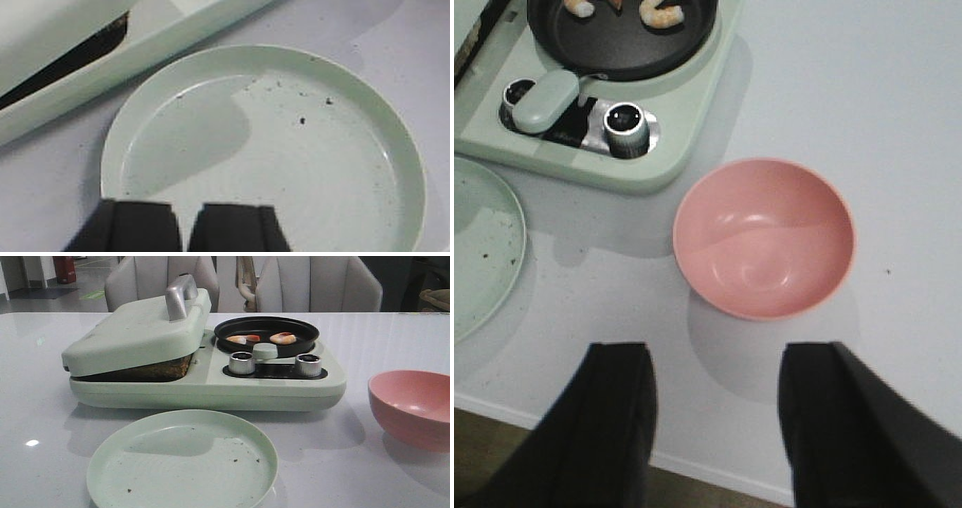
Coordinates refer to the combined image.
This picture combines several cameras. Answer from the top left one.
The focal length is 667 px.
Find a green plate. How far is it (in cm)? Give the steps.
Position in the image: (282, 164)
Endpoints: (131, 94), (421, 230)
Span in pixels = sqrt((421 - 131)^2 + (230 - 94)^2) = 320 px
Actual span ≈ 18.4 cm
Depth = focal length * actual span / span in pixels = 667 * 18.4 / 320 = 38.4 cm
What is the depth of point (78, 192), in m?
0.397
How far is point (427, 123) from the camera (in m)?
0.427
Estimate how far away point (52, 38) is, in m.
0.343
